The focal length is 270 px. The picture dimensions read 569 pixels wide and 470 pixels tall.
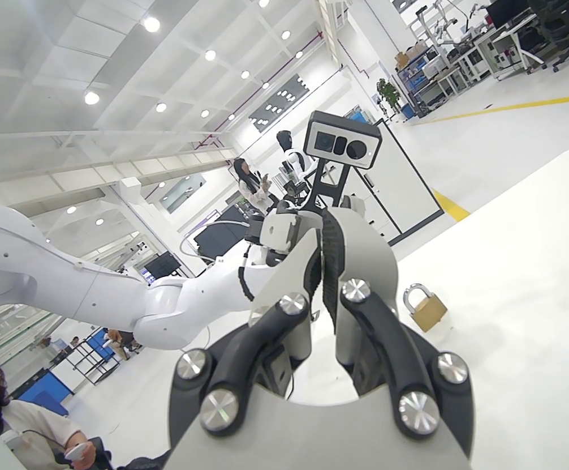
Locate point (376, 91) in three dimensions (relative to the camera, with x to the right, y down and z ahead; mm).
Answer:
(2063, -3170, 5604)

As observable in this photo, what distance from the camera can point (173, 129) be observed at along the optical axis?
553.1 cm

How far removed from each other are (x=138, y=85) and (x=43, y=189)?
6.742ft

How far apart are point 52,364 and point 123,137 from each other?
13.799ft

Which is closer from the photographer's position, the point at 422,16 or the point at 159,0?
the point at 159,0

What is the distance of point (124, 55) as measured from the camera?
11.121ft

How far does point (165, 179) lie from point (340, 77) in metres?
4.332

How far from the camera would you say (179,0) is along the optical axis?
3132 mm

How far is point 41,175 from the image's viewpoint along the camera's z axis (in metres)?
4.055

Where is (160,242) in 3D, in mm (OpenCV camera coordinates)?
(-2288, 138, 5236)

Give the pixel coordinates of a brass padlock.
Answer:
(425, 310)

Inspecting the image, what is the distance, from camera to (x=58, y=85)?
3175 millimetres

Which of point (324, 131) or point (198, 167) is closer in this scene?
point (324, 131)

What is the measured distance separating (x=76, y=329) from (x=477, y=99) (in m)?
8.267

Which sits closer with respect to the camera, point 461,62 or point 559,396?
point 559,396

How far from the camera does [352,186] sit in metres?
2.180

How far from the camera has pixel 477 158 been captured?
2.355 m

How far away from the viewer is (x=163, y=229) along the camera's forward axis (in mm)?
5304
